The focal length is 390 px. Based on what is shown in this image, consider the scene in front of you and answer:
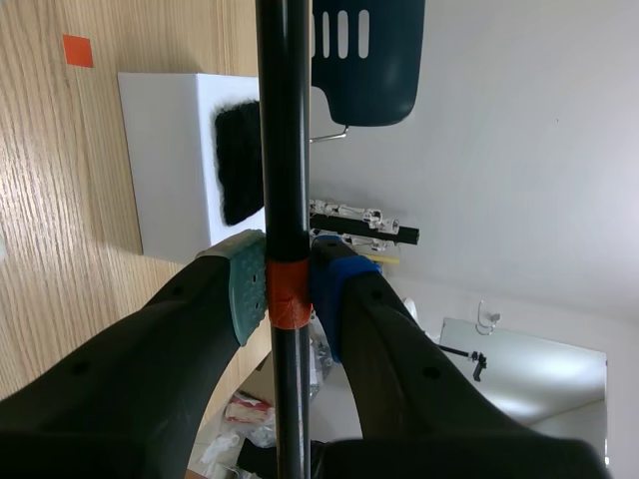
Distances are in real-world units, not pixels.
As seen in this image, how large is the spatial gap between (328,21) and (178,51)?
0.766 m

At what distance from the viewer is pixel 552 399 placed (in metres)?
2.211

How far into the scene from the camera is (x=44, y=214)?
0.873ft

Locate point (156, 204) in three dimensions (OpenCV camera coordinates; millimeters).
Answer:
(-142, -28, 326)

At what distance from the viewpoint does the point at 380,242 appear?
2.057 metres

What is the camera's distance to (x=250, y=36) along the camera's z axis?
1.466 ft

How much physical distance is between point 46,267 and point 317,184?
1.827 metres

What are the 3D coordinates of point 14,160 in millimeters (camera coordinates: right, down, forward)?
(-197, -49, 243)

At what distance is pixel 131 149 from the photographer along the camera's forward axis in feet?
1.043

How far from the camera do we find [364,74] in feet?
3.240

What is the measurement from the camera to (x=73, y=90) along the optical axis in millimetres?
270

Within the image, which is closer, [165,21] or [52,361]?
[52,361]

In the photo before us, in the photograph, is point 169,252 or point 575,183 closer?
point 169,252

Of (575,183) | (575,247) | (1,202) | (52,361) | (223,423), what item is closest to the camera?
(1,202)

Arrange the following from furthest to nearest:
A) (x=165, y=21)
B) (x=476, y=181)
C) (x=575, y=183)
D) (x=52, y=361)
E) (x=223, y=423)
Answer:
1. (x=223, y=423)
2. (x=476, y=181)
3. (x=575, y=183)
4. (x=165, y=21)
5. (x=52, y=361)

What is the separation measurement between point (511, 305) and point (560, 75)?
156.4 centimetres

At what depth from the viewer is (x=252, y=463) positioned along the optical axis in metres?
2.067

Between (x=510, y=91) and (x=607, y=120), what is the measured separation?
0.320 metres

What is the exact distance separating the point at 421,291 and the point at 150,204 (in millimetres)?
2415

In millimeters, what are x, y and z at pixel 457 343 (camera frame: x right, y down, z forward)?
(837, 676, 2469)

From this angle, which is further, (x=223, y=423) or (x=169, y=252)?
(x=223, y=423)

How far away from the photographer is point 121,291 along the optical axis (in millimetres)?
338

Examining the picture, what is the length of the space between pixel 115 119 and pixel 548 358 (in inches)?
100.47
